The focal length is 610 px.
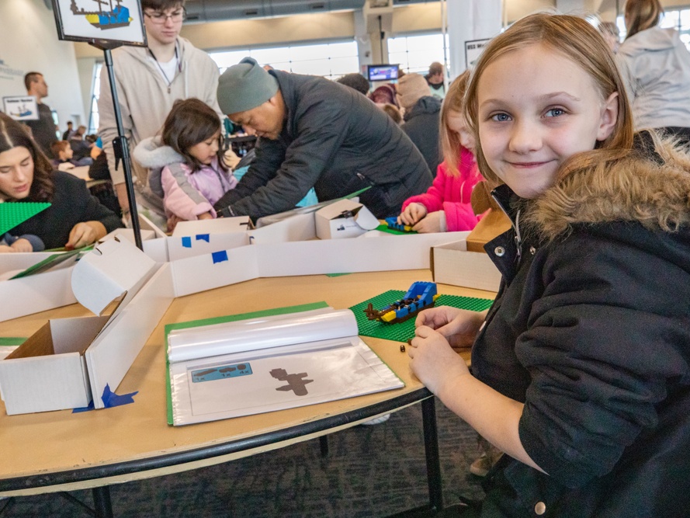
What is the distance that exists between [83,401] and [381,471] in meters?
1.21

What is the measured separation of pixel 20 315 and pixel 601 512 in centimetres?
123

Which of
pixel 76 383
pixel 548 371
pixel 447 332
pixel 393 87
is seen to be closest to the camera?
pixel 548 371

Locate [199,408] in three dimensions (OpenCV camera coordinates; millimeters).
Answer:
(-198, 202, 823)

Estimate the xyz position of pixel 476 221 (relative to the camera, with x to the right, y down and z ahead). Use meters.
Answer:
(0.37, -0.10, 1.70)

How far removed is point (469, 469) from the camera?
1838 millimetres

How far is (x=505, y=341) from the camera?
86 cm

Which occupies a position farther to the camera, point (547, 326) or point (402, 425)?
point (402, 425)

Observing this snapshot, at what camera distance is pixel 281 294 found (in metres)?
1.39

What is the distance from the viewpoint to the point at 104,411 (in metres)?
0.85

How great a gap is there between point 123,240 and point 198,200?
1371mm

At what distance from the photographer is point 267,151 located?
2.45 meters

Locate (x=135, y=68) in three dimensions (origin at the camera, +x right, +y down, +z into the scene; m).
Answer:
(-0.98, -0.89, 2.83)

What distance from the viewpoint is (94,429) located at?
0.80 meters

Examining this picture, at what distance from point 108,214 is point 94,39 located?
3.52ft

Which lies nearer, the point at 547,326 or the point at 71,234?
the point at 547,326

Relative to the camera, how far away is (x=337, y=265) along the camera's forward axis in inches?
60.5

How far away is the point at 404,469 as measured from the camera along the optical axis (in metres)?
1.87

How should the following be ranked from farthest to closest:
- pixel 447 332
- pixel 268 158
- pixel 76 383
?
pixel 268 158, pixel 447 332, pixel 76 383

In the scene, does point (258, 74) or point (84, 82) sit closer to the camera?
point (258, 74)

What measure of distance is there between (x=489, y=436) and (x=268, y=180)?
1.88 metres

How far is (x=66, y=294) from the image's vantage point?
56.7 inches

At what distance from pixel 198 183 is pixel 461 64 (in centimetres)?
126
